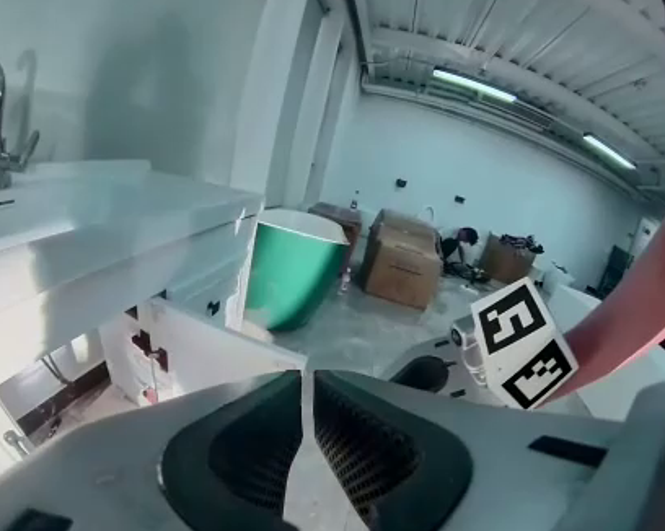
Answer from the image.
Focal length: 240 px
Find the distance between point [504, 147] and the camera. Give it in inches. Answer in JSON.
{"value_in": 144.5}
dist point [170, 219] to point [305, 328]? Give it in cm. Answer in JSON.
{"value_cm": 122.8}
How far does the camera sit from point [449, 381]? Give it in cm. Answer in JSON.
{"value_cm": 21.5}
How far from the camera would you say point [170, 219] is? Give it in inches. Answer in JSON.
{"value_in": 12.1}
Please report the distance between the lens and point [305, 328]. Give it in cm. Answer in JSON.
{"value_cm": 144.9}
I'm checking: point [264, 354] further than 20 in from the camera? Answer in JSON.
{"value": false}
